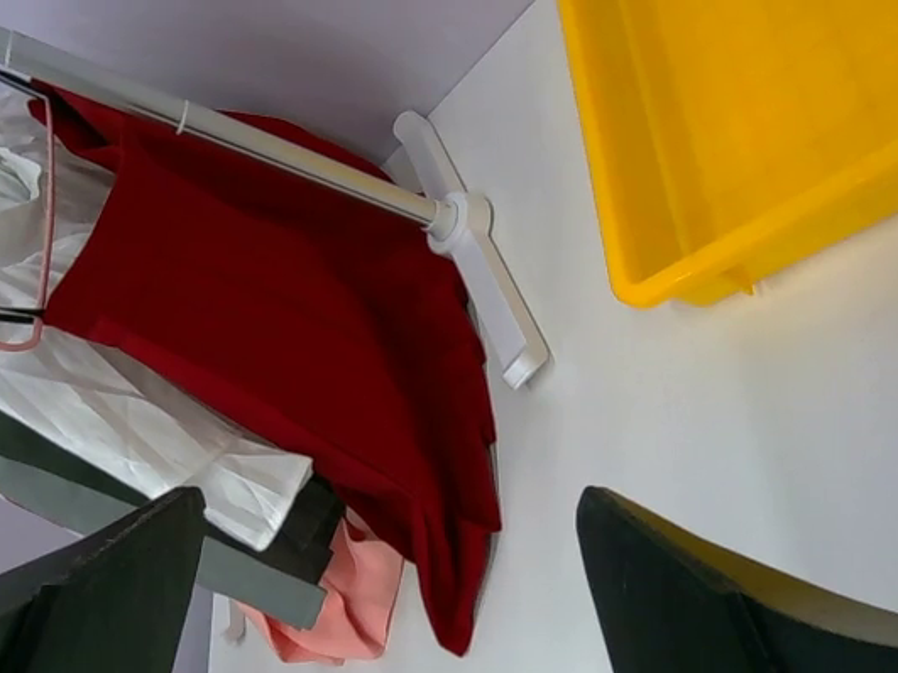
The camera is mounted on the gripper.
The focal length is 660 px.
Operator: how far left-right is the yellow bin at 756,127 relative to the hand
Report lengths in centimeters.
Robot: 20.6 centimeters to the right
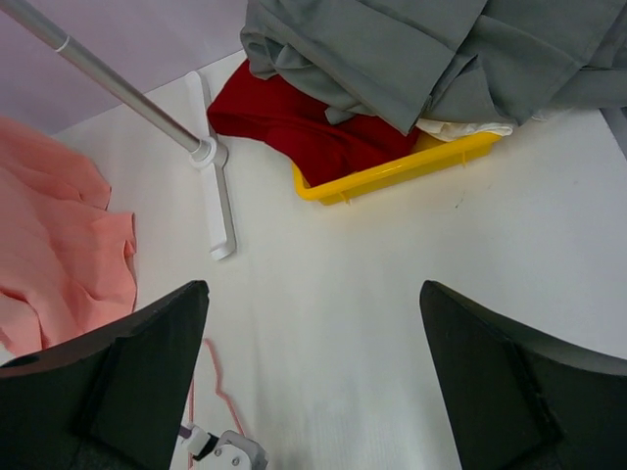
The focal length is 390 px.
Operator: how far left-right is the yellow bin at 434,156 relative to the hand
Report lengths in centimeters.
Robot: 13.1 centimeters to the right
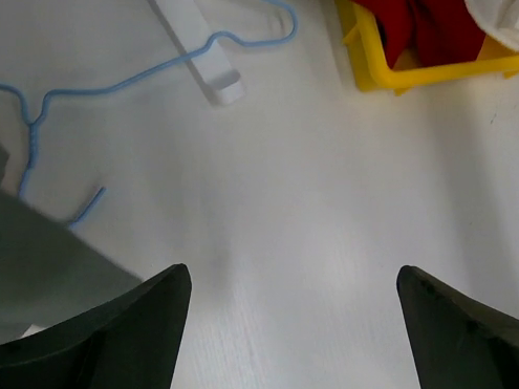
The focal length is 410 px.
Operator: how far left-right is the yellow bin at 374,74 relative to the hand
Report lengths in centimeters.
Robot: 6.2 centimeters to the right
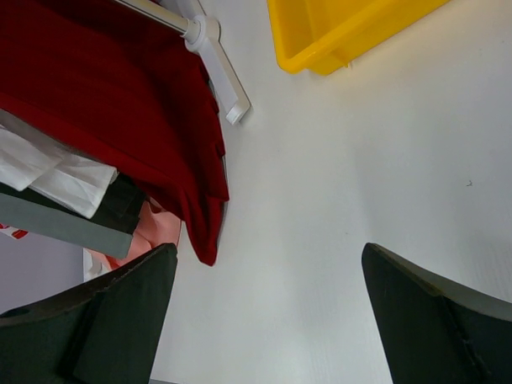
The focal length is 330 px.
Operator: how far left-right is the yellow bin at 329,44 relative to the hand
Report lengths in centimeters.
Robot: 5.4 centimeters to the right
